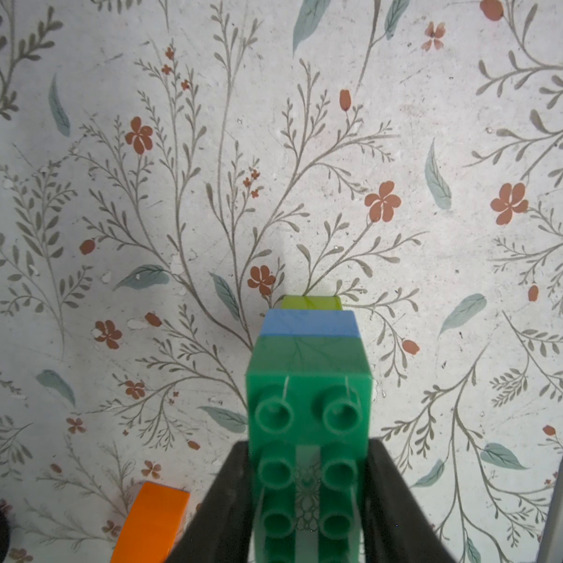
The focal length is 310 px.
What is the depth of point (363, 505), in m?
0.083
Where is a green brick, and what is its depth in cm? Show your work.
Location: (329, 300)
Edge pixels: (281, 302), (341, 303)
Size in pixels = sqrt((341 - 281)^2 + (303 - 302)^2) = 60 px
Physical size: about 3.1 cm
Depth = focal length * physical size / size in pixels = 310 * 3.1 / 60 = 16.0 cm
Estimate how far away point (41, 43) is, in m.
0.136
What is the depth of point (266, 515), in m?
0.075
